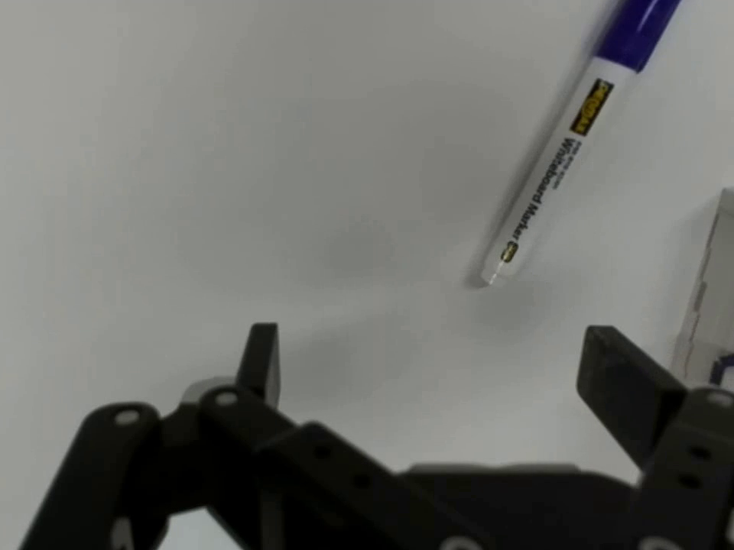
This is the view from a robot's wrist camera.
Say the depth of pixel [271, 443]. Answer in centimetres.
Around 9.3 cm.

Depth ordering question: pixel [131, 448] in front of pixel [513, 69] relative to the camera?
Yep.

Is the separation between pixel [433, 393] and the camera under 54 cm?
Yep.

What distance separates pixel [131, 448] from pixel [262, 415] (centimetres)?
Around 2.5 cm.

Q: distance between pixel [513, 69] and pixel [271, 443] (centimetres)?
Around 17.2 cm.

What's the camera's distance to pixel [387, 389] (centimetres)?
Around 27.6 cm.

Is pixel [374, 431] further back in the scene than pixel [262, 415]?
Yep.

